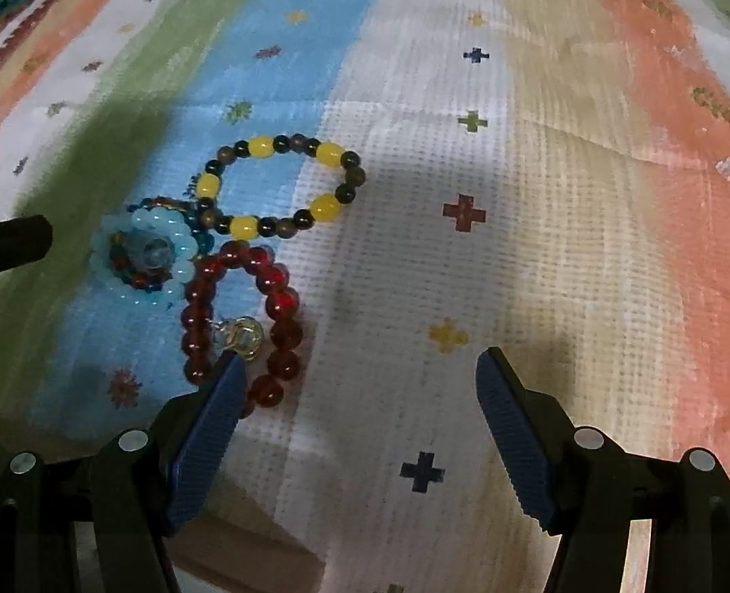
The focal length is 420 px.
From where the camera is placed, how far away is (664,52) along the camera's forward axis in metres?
0.23

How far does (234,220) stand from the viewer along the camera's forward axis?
197 mm

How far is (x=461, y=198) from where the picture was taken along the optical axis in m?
0.19

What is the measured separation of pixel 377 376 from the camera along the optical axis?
166mm

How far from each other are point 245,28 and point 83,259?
0.21 meters

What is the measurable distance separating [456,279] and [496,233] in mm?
30

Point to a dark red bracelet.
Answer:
(240, 314)

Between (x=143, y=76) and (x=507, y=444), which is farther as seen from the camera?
(x=143, y=76)

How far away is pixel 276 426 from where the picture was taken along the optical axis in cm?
16.3

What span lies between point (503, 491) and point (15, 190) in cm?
36.3

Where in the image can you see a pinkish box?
(249, 572)

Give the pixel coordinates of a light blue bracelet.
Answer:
(153, 257)

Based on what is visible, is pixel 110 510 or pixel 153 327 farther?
pixel 153 327

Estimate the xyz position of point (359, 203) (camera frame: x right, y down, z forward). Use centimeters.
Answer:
(-0.3, -4.4, 19.5)

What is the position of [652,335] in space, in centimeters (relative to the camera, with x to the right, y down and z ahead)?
(13.1, 2.1, 15.8)

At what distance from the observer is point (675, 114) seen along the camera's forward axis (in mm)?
201

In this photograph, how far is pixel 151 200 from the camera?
21.2 cm

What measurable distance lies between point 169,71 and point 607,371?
34.0cm

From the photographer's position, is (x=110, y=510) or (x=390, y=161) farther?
(x=390, y=161)

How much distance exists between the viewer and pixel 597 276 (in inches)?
6.69
